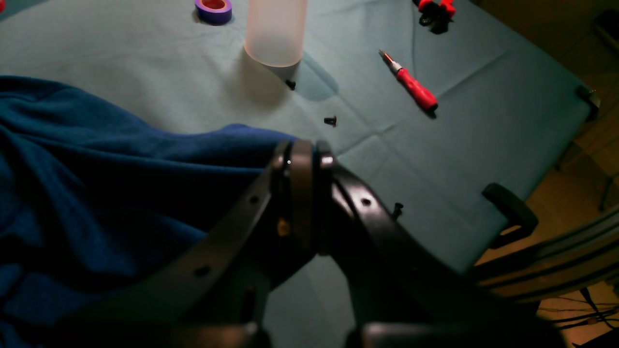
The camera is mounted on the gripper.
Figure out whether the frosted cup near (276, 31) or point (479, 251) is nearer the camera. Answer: point (479, 251)
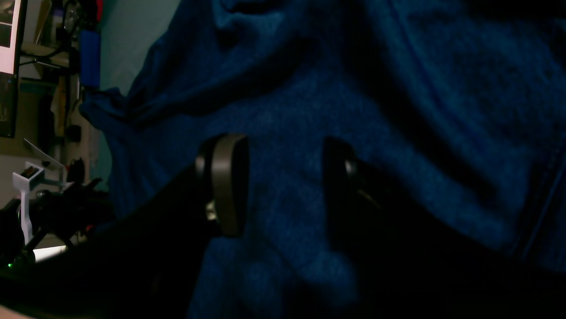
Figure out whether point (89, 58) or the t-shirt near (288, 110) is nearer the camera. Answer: the t-shirt near (288, 110)
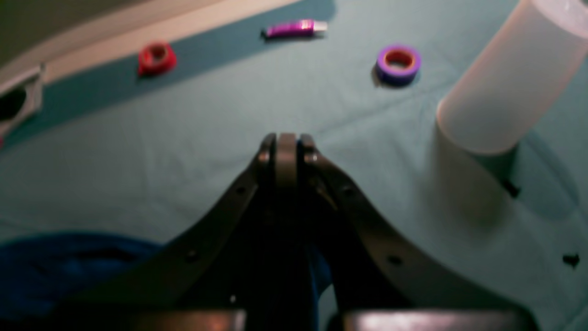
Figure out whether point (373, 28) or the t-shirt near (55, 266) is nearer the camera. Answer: the t-shirt near (55, 266)
